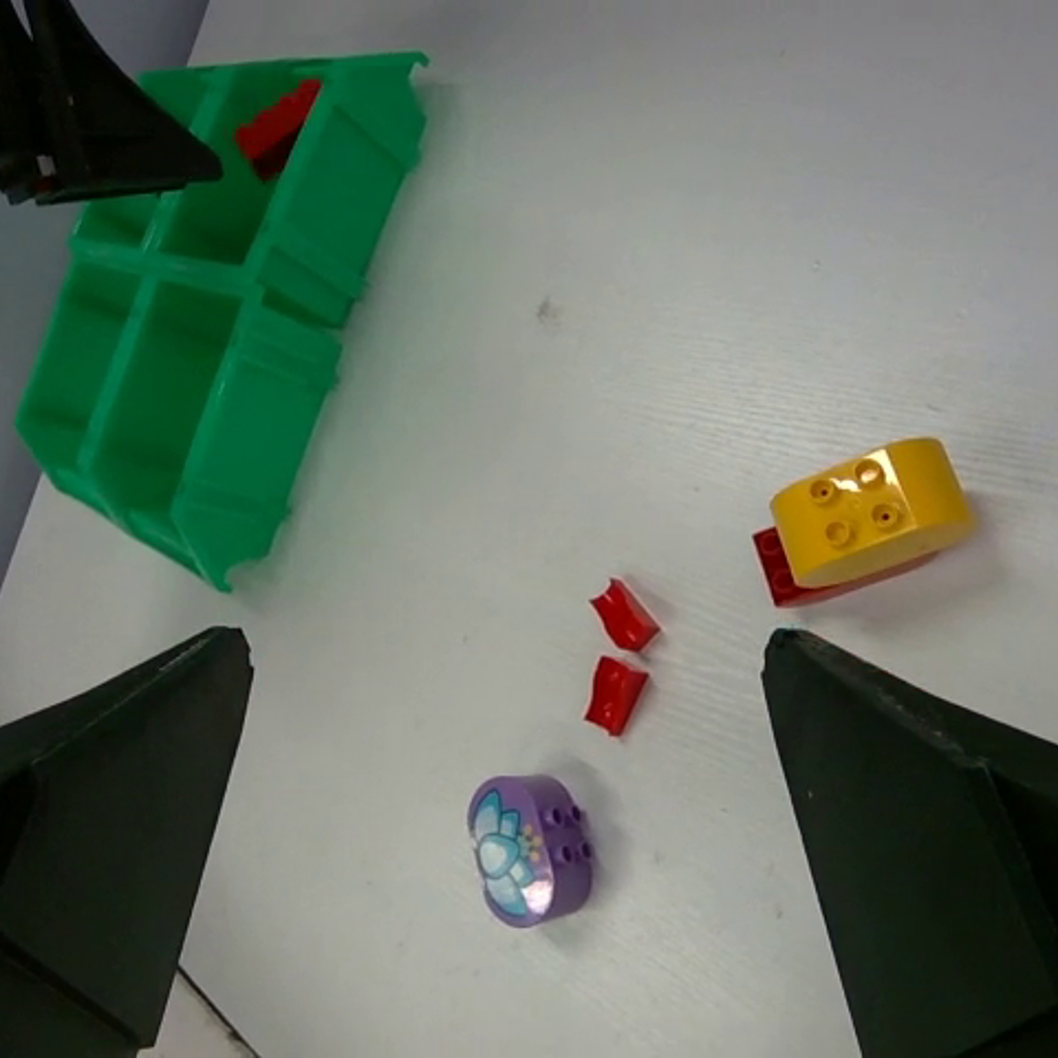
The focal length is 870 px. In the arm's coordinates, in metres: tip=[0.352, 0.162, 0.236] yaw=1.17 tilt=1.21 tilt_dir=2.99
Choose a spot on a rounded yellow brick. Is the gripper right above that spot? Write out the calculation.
Rounded yellow brick: pixel (884, 508)
Spot straight below the gripper: (848, 713)
Gap right in the picture ≈ 0.033 m
Gap up in the picture ≈ 0.063 m
Picture right, in the arm's axes = (cos(yaw), sin(yaw)) = (cos(1.17), sin(1.17)) = (0.390, 0.921)
Picture up, in the arm's axes = (-sin(yaw), cos(yaw)) = (-0.921, 0.390)
Move = gap right × picture right + gap up × picture up = 0.033 × (0.390, 0.921) + 0.063 × (-0.921, 0.390) = (-0.045, 0.055) m
Goal = tip + move = (0.352, 0.162) + (-0.045, 0.055) = (0.307, 0.217) m
Length of the move = √((-0.045)² + 0.055²) = 0.071 m
Lined up (within 0.02 m)? 0.071 ≥ 0.02, so no
